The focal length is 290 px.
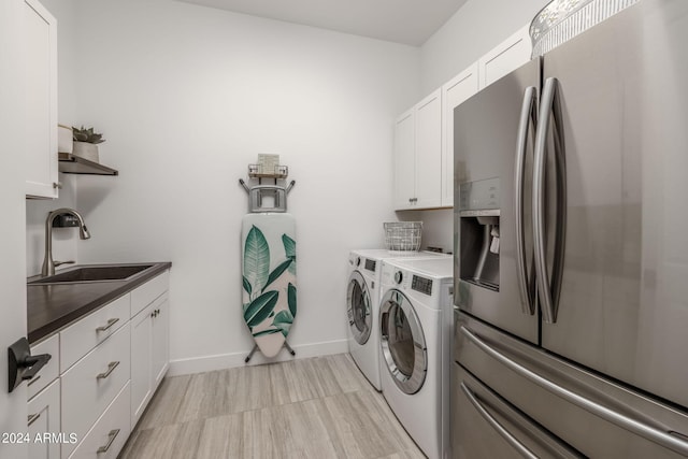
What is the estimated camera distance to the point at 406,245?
2.56 metres

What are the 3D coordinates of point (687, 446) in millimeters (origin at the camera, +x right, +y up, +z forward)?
(677, -428, 574)

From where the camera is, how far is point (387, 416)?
6.00 ft

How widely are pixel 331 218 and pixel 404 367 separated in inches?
57.1

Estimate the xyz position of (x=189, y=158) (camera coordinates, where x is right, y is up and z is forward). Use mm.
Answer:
(-1259, 579, 2377)

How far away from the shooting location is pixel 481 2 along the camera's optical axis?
2.21 metres

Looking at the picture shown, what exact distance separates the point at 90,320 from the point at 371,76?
2.83 meters

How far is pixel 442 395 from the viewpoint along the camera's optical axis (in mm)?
1395

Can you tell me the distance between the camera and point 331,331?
2.74m

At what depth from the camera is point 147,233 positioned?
2293mm

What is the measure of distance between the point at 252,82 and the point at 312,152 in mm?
771

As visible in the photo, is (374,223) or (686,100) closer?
(686,100)

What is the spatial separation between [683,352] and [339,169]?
243cm

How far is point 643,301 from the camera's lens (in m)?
0.64

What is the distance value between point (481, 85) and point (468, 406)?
1723 millimetres

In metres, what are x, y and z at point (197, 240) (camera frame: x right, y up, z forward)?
(-1.21, -0.09, 2.40)

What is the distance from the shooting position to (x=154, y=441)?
162cm

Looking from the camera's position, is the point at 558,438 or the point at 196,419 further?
the point at 196,419

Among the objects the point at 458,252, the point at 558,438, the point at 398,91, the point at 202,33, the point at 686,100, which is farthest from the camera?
the point at 398,91

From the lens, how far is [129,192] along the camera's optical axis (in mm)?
2254

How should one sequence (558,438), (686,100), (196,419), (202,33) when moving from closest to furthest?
(686,100) < (558,438) < (196,419) < (202,33)

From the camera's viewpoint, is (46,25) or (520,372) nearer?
(520,372)

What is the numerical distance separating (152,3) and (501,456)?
11.5 ft
